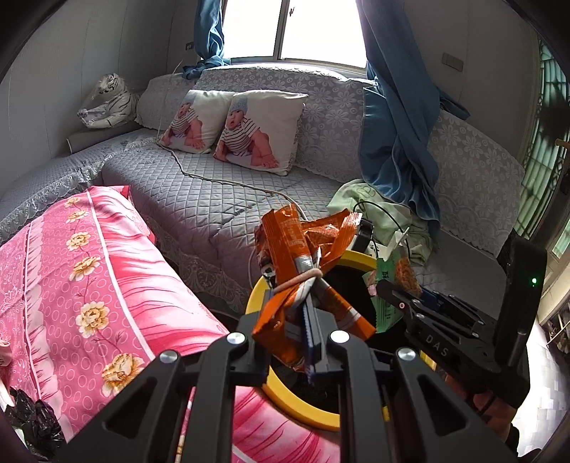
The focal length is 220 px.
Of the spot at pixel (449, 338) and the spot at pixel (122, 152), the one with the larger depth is the spot at pixel (122, 152).
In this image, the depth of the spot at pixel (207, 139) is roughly 951 millimeters.
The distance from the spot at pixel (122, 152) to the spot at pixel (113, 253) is 1064 millimeters.
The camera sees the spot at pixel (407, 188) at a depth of 627 millimeters.
